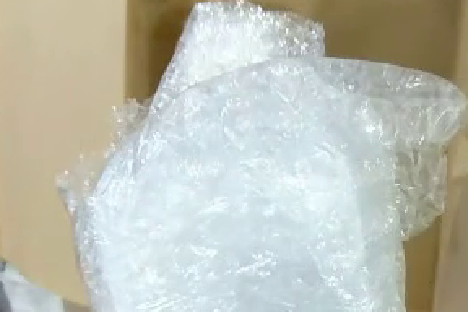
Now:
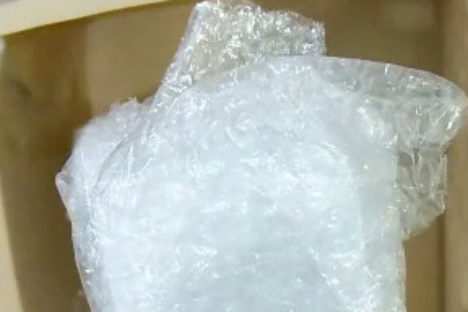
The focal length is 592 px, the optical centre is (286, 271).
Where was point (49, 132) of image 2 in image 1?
[161, 21]
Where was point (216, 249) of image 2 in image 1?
moved
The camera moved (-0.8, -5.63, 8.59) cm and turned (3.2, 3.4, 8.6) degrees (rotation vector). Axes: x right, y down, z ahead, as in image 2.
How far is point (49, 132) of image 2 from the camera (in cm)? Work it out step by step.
Same point in image 1: (161, 21)
Lens distortion: too large to triangulate
Estimated depth ~ 25.7 cm
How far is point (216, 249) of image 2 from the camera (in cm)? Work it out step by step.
Same point in image 1: it moved, so can't triangulate
Estimated depth ~ 9.7 cm
